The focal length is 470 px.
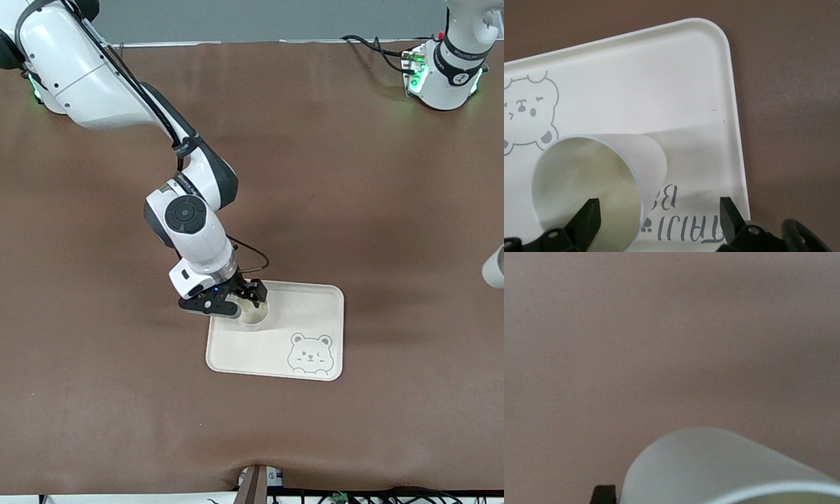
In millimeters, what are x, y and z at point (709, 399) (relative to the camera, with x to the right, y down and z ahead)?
(36, 20, 459)

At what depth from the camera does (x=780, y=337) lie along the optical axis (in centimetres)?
45.1

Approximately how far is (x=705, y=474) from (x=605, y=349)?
1.064 feet

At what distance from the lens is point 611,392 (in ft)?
1.467

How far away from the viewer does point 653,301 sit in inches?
16.95

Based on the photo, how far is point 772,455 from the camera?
156 millimetres

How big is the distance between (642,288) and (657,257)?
0.103 feet

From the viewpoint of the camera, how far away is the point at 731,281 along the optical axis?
1.422 ft

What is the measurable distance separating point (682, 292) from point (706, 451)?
30.0cm

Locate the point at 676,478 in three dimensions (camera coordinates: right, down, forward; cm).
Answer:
(0.1, 2.8, 13.1)

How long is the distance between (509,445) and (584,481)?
0.081 m

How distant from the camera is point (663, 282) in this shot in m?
0.427

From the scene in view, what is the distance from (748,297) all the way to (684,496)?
0.347 metres

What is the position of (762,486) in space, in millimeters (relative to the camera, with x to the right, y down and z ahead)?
(21, 25, 109)

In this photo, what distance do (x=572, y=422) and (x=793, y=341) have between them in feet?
0.746

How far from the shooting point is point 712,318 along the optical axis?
44.0 cm

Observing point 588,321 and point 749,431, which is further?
point 749,431

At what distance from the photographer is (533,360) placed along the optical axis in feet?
1.417

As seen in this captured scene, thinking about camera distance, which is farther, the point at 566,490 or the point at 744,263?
the point at 566,490

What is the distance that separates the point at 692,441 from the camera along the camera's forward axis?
0.168 meters
